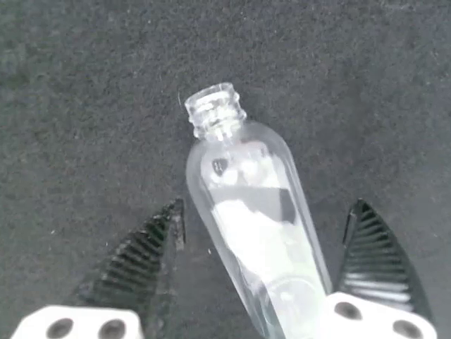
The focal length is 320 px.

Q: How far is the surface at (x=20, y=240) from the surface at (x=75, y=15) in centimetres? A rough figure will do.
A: 10 centimeters.
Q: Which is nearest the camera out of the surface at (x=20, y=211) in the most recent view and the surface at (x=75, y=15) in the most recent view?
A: The surface at (x=75, y=15) in the most recent view.
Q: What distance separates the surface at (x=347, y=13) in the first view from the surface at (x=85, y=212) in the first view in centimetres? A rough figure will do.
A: 14 centimeters.
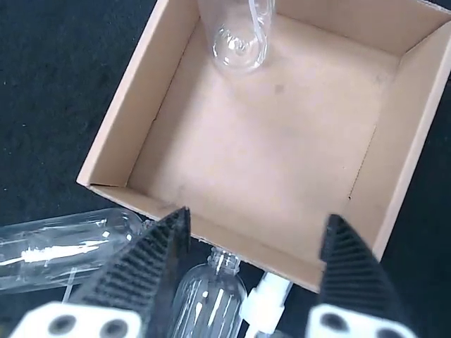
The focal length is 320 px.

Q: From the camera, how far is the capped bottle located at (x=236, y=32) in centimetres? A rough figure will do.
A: 22 centimeters.
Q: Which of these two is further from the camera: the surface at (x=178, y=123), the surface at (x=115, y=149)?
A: The surface at (x=178, y=123).
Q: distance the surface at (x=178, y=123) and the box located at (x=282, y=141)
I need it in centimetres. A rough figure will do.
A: 7 centimeters.
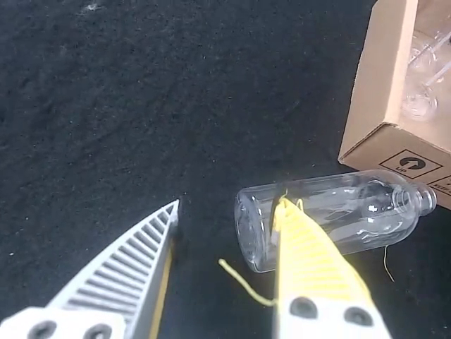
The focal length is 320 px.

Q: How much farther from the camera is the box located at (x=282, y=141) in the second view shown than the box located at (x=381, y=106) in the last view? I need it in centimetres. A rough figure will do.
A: 4 centimeters.
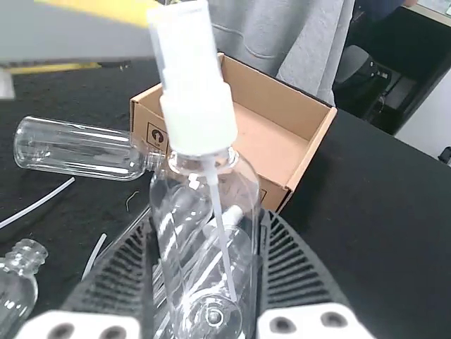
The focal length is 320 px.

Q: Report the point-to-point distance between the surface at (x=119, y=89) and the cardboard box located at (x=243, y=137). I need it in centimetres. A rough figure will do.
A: 15 centimeters.
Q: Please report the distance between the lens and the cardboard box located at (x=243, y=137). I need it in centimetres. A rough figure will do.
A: 36 centimeters.
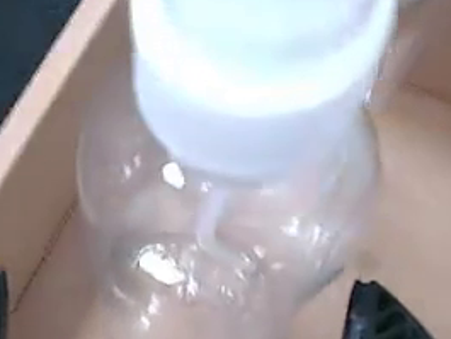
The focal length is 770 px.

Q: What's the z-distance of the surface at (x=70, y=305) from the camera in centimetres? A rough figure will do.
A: 18 centimeters.
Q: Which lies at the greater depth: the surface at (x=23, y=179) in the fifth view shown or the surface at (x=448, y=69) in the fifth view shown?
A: The surface at (x=448, y=69) in the fifth view shown.
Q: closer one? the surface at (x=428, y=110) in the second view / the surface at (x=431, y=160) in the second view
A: The surface at (x=428, y=110) in the second view.
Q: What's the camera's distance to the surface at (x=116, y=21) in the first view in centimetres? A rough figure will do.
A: 12 centimeters.
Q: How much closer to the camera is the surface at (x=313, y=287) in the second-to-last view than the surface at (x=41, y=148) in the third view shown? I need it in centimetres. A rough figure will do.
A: 10 centimeters.
